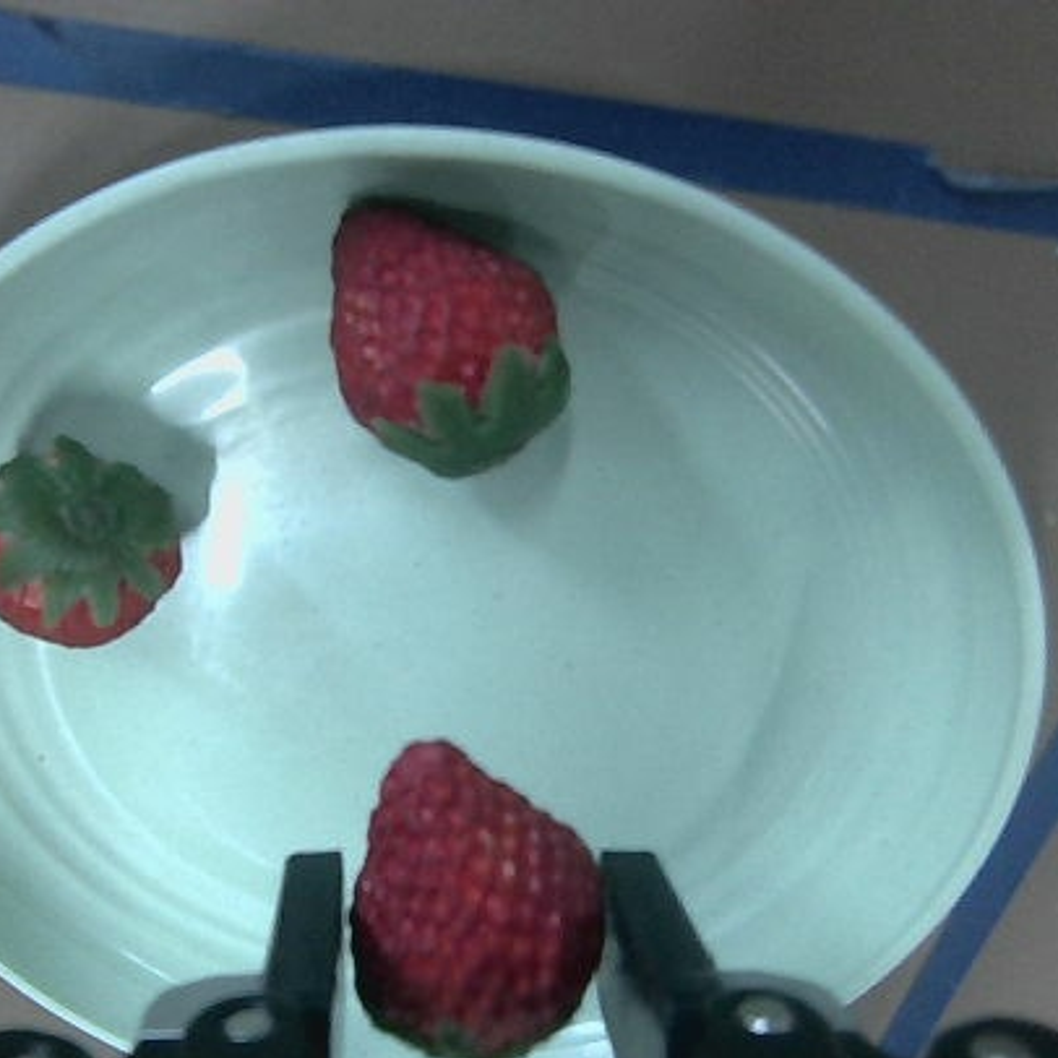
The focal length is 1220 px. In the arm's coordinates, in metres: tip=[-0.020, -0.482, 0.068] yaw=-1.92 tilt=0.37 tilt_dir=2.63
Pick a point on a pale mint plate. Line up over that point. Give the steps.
Pale mint plate: pixel (736, 624)
Spot straight below the gripper: (476, 917)
Offset right in the picture ≈ 0.043 m
Offset up in the picture ≈ 0.006 m
Picture right, in the arm's axes = (cos(yaw), sin(yaw)) = (cos(-1.92), sin(-1.92)) = (-0.342, -0.940)
Picture up, in the arm's axes = (-sin(yaw), cos(yaw)) = (0.940, -0.342)
Move = offset right × picture right + offset up × picture up = 0.043 × (-0.342, -0.940) + 0.006 × (0.940, -0.342) = (-0.009, -0.042) m
New position = tip + move = (-0.020, -0.482) + (-0.009, -0.042) = (-0.029, -0.524) m
Length of the move = √((-0.009)² + (-0.042)²) = 0.043 m
Lined up already (within 0.02 m)? 0.043 ≥ 0.02, so no
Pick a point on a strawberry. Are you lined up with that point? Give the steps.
Strawberry: pixel (480, 900)
Spot straight below the gripper: (476, 917)
Offset right in the picture ≈ 0.000 m
Offset up in the picture ≈ 0.020 m
Picture right, in the arm's axes = (cos(yaw), sin(yaw)) = (cos(-1.92), sin(-1.92)) = (-0.342, -0.940)
Picture up, in the arm's axes = (-sin(yaw), cos(yaw)) = (0.940, -0.342)
Move = offset right × picture right + offset up × picture up = 0.000 × (-0.342, -0.940) + 0.020 × (0.940, -0.342) = (0.019, -0.007) m
New position = tip + move = (-0.020, -0.482) + (0.019, -0.007) = (-0.001, -0.489) m
Length of the move = √(0.019² + (-0.007)²) = 0.02025 m
Lined up (within 0.02 m)? 0.02025 ≥ 0.02, so no
